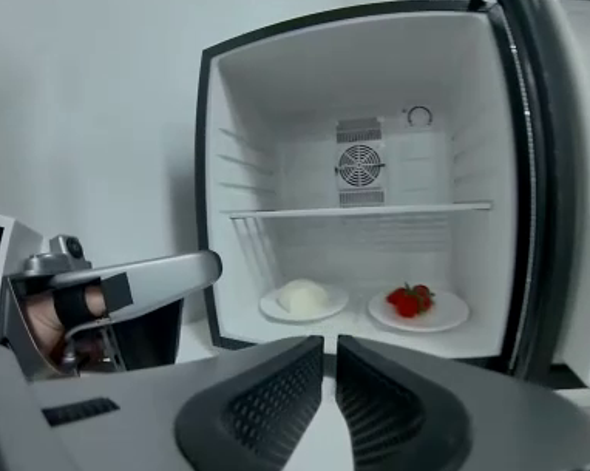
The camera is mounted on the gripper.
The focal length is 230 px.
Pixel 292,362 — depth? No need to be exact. The camera is separated from pixel 292,362 by 8 cm.
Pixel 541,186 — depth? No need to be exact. The camera is separated from pixel 541,186 by 14 cm.
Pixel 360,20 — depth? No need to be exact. The camera is separated from pixel 360,20 by 21 cm.
